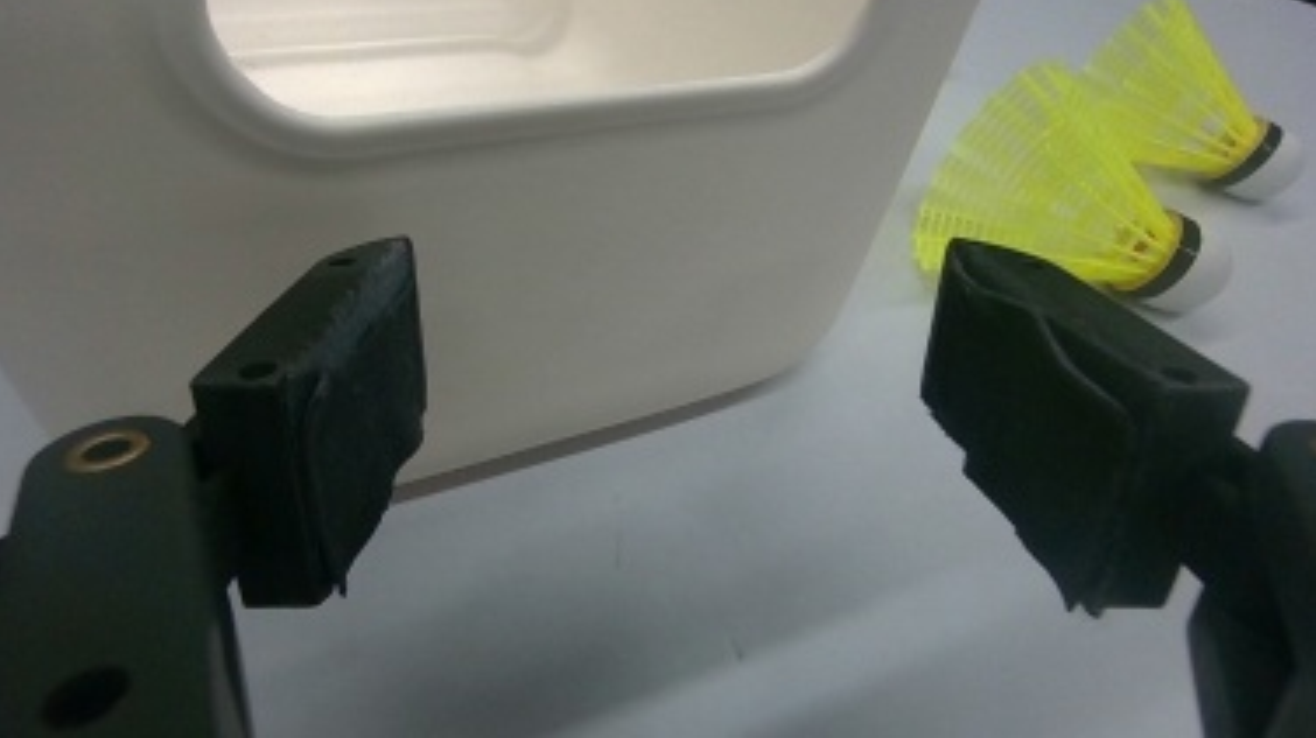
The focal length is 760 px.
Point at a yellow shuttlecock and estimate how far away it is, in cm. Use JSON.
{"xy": [1181, 120], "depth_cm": 27.0}
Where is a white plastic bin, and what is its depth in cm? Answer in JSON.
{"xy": [603, 22], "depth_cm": 29.4}
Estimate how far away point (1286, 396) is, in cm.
20.4
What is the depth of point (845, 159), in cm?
13.7
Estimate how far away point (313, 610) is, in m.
0.14
